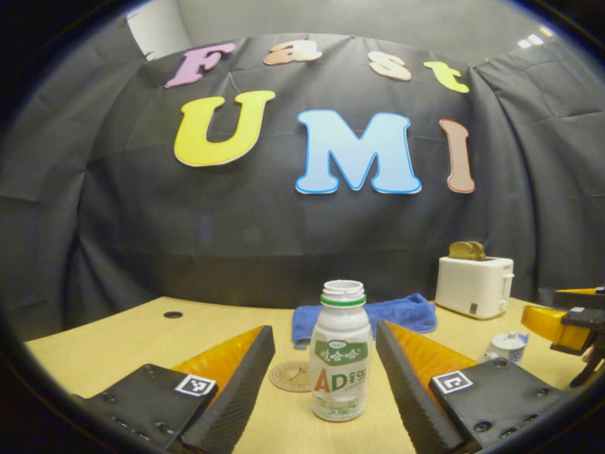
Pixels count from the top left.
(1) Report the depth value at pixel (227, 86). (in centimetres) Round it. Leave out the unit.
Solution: 66
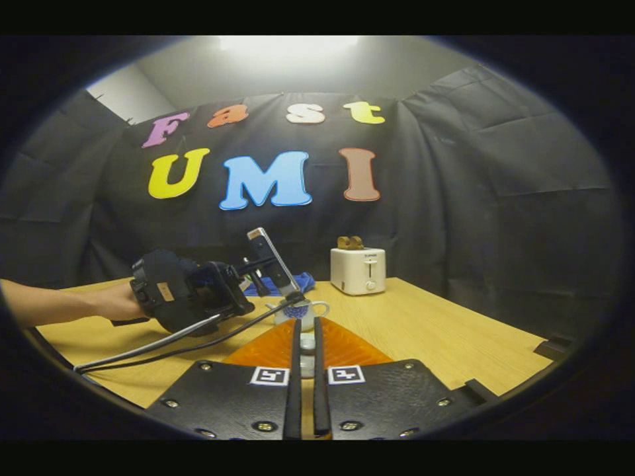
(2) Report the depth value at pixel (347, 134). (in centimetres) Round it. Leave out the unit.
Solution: 82
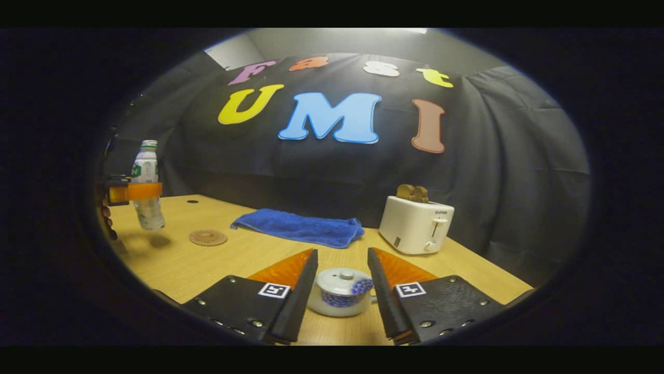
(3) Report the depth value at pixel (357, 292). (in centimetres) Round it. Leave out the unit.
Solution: 13
